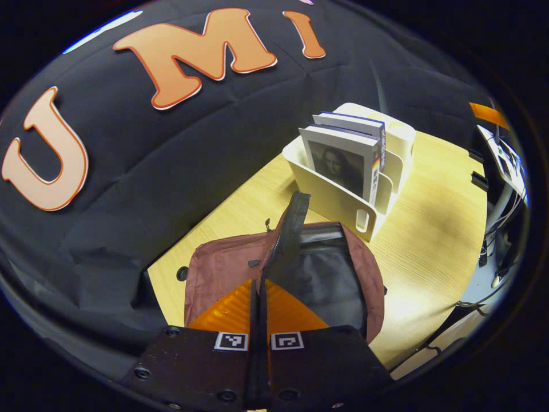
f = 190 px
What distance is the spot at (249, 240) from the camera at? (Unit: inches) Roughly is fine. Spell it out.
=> Fifteen inches.
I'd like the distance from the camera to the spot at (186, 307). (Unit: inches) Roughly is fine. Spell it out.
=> Twelve inches.
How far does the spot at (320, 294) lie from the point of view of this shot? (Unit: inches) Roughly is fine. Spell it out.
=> Twelve inches.
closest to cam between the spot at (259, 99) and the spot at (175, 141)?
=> The spot at (175, 141).
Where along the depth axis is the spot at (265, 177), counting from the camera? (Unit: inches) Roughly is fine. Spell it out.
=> Twenty-six inches.
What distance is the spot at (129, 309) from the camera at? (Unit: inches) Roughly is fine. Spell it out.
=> Fourteen inches.
